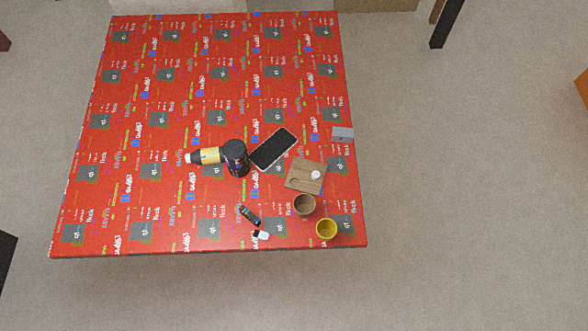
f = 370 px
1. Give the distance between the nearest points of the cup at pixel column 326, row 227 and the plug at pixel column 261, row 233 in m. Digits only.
0.13
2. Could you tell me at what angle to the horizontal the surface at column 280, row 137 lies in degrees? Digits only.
0
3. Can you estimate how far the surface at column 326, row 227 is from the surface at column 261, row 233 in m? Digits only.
0.18
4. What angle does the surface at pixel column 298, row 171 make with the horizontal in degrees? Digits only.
0
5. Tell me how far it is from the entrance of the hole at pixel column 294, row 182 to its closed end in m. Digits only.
0.01
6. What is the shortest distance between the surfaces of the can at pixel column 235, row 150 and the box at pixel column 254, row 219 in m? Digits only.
0.10
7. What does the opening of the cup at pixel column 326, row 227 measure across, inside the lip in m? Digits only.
0.05
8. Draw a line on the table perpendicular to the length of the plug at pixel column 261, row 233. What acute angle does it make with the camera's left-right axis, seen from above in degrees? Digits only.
72
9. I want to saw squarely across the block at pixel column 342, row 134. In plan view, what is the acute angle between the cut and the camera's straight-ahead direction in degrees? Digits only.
6
